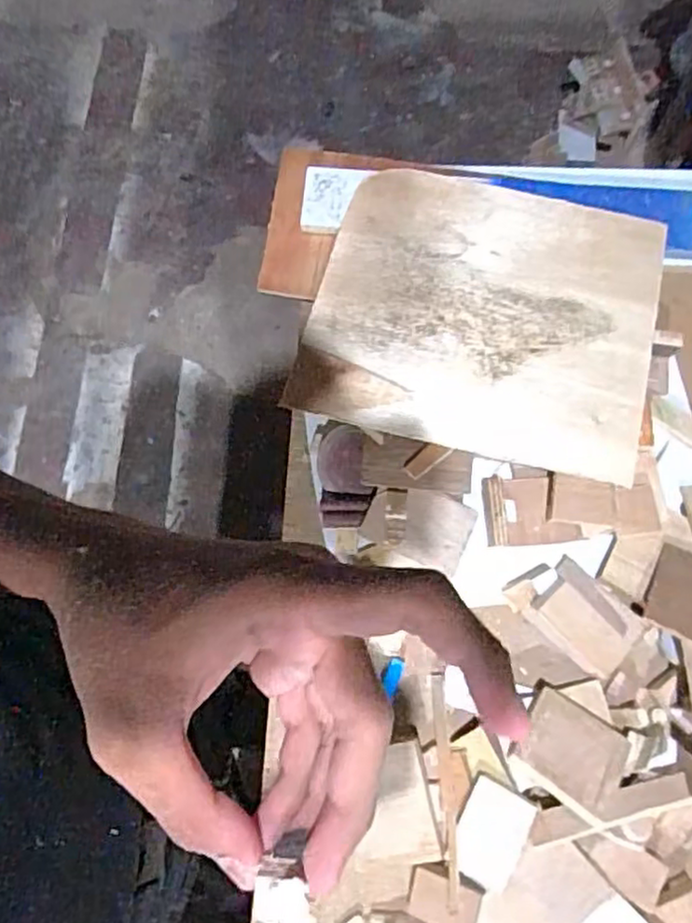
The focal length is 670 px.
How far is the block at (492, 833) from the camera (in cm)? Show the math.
Opposite edges: (511, 790), (470, 880)
True size ≈ 8.6 cm
Size in pixels = sqrt((511 - 470)^2 + (880 - 790)^2) = 99 px
Distance = focal length * true size / size in pixels = 670 * 8.6 / 99 = 58.2 cm
